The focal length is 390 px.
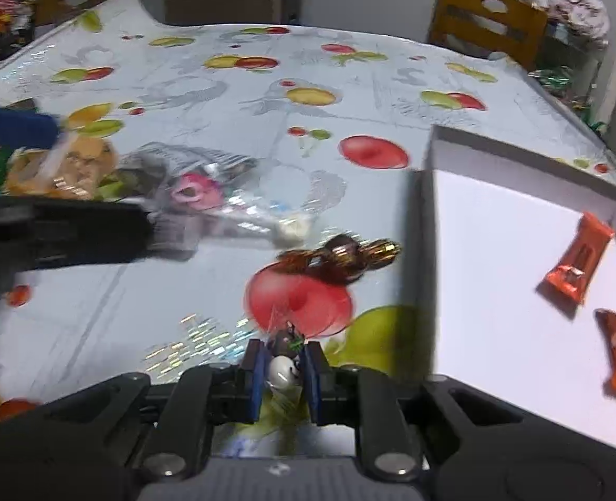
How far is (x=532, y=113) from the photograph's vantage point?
444 mm

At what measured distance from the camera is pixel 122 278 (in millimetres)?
199

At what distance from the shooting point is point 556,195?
0.275 meters

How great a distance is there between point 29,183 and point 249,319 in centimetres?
15.7

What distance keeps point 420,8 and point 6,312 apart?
4.979 feet

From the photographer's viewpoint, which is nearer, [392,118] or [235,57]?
[392,118]

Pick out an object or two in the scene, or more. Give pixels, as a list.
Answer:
- box [425,220]

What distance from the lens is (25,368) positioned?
150mm

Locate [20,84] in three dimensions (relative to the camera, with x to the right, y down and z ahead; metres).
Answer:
(-0.389, -0.232, 0.392)

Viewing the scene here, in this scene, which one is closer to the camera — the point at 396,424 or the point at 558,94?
the point at 396,424

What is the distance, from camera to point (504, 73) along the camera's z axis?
0.567 meters

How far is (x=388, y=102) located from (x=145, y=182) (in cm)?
27.8

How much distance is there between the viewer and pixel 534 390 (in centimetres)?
16.2

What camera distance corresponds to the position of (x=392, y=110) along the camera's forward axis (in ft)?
1.266

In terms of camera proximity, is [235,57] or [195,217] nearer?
[195,217]

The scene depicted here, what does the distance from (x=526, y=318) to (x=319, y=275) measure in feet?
0.403

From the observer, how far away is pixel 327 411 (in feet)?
0.314

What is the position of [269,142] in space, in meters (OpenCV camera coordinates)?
(-0.032, -0.090, 0.316)
